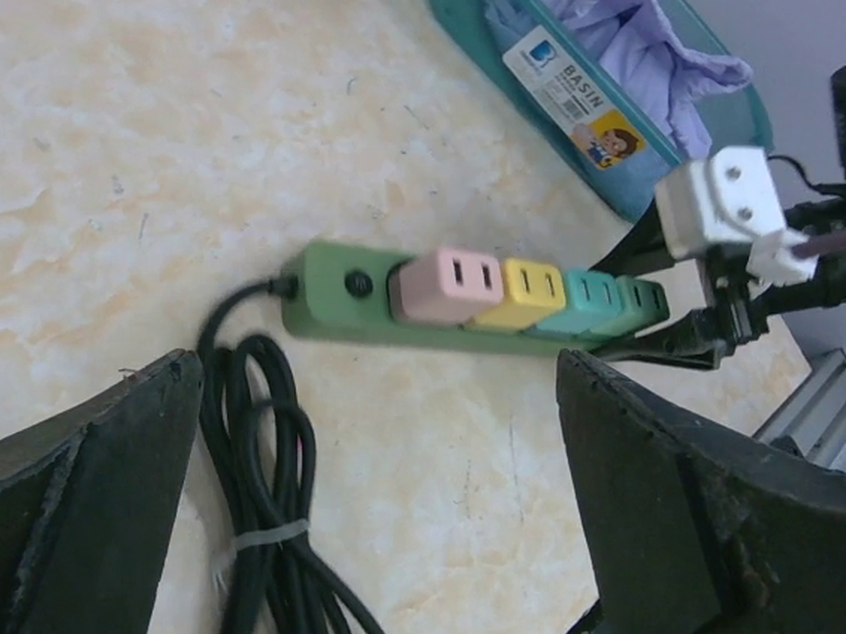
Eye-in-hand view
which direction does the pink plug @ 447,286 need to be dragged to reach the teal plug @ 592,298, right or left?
right
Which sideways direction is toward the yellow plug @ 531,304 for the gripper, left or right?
right
